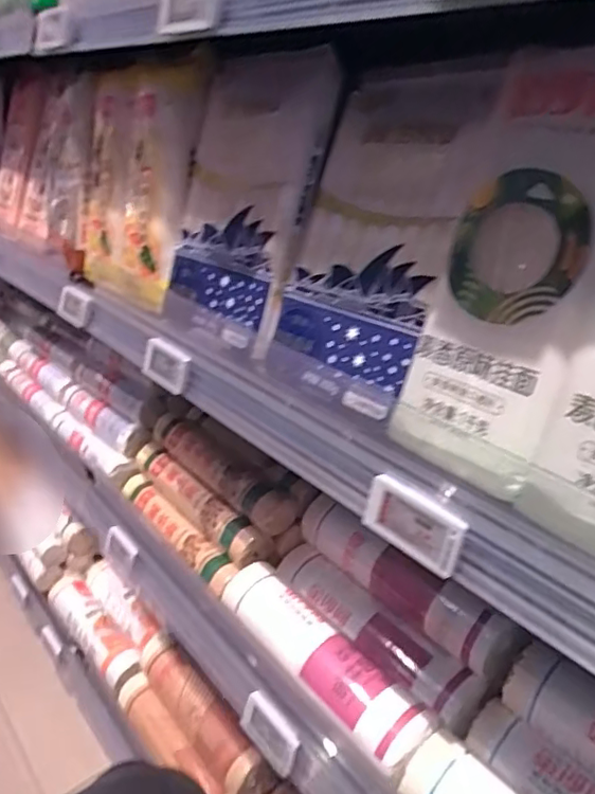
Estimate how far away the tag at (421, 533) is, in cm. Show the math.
Opposite edges: (368, 492), (459, 555)
Physical size ≈ 6.9 cm
Size in pixels = sqrt((459 - 368)^2 + (555 - 492)^2) = 111 px
Focal length ≈ 600 px
Depth = focal length * physical size / size in pixels = 600 * 6.9 / 111 = 37.3 cm
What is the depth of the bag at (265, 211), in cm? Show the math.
Opposite edges: (290, 51), (222, 317)
Physical size ≈ 26.0 cm
Size in pixels = sqrt((290 - 222)^2 + (317 - 51)^2) = 275 px
Depth = focal length * physical size / size in pixels = 600 * 26.0 / 275 = 56.7 cm
